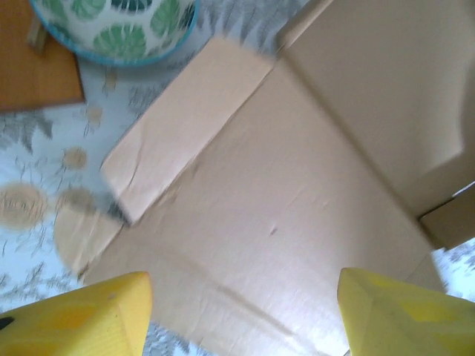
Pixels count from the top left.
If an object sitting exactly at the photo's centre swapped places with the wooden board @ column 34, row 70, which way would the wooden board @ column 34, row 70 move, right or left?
right
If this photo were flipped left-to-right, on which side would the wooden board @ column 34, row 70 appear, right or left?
right
